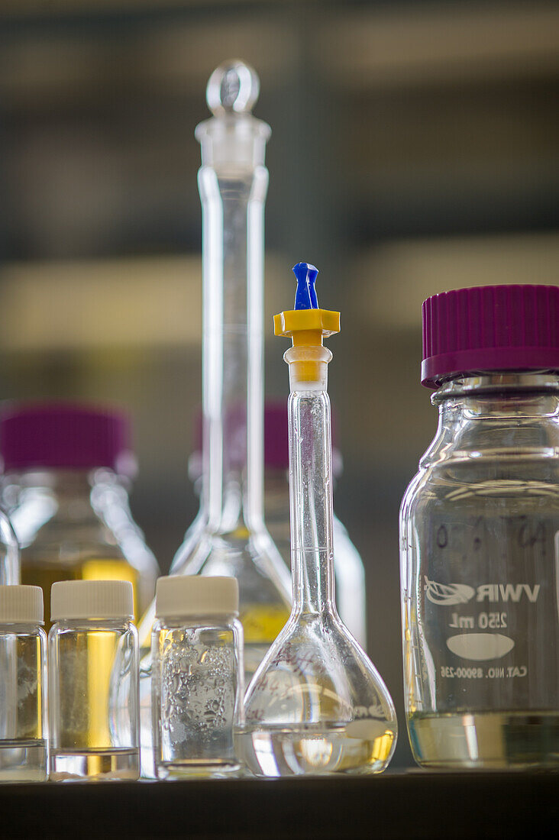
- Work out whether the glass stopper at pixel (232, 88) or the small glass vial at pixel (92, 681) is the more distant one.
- The glass stopper
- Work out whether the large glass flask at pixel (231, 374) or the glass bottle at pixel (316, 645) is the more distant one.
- The large glass flask
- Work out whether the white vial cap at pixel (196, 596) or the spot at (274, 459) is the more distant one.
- The spot at (274, 459)
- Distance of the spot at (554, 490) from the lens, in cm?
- 49.2 cm
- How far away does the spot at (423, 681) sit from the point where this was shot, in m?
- 0.488 m
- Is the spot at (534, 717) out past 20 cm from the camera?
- Yes
